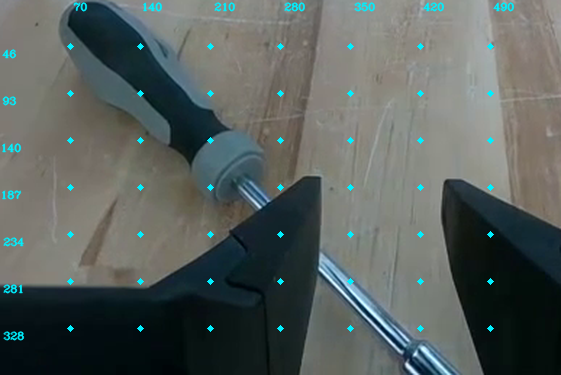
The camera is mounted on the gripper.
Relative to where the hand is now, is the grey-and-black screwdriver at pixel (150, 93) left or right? With respect to the fingers, the grey-and-black screwdriver at pixel (150, 93) is located on the left.
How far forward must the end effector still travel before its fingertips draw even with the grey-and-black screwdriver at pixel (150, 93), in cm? Counting only the direction the gripper points, the grey-and-black screwdriver at pixel (150, 93) is ahead of the jaw tips by 5.2 centimetres.
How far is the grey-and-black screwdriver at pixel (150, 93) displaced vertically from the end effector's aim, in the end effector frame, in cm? Seen from the wrist camera, the grey-and-black screwdriver at pixel (150, 93) sits off the gripper axis vertically, at 1.1 centimetres up.
